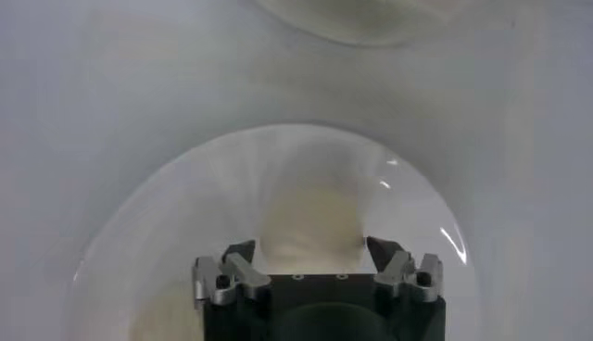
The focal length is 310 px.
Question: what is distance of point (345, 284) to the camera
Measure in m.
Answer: 0.158

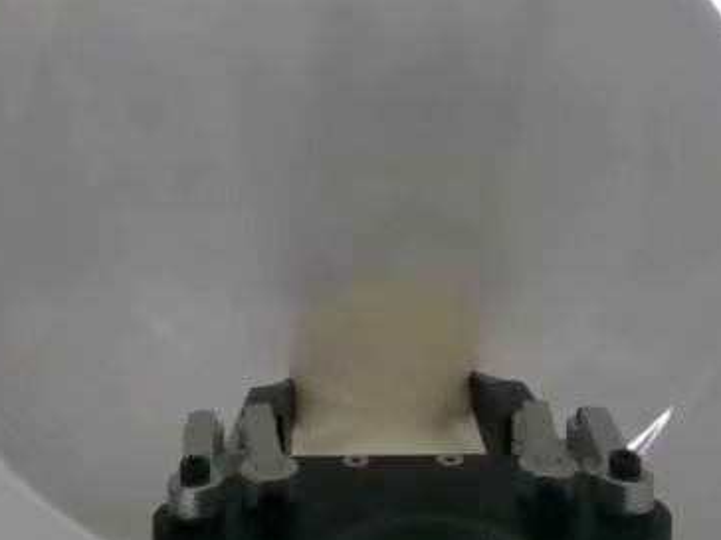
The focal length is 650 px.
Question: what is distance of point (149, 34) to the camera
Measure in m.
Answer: 0.209

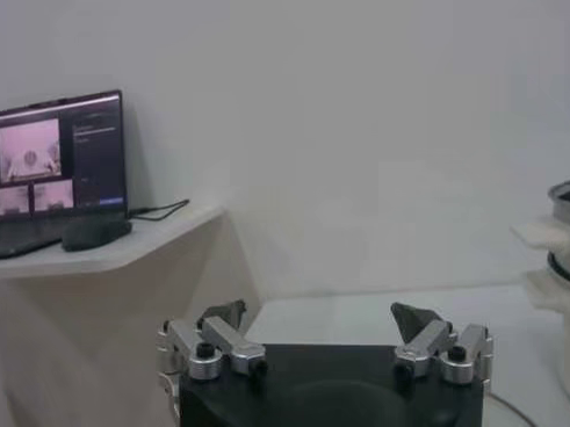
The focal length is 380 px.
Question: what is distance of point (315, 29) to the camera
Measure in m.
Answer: 0.700

